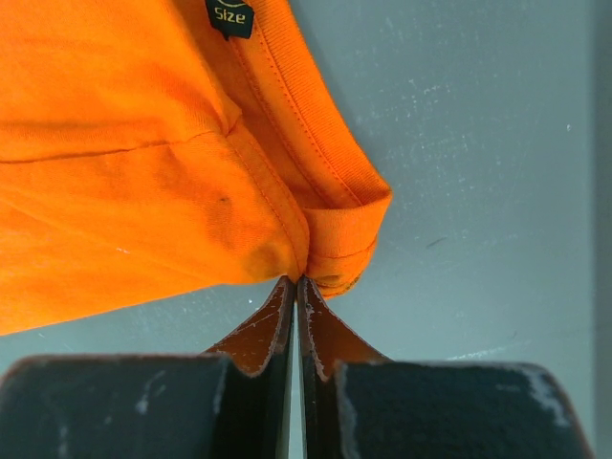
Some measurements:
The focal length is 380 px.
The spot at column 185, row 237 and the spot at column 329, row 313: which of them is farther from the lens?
the spot at column 185, row 237
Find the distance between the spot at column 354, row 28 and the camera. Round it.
roughly 12 cm
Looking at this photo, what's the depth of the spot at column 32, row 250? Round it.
roughly 15 cm
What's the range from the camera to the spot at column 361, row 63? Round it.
roughly 13 cm
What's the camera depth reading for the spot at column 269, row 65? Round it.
roughly 12 cm
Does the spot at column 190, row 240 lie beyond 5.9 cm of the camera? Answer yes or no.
yes
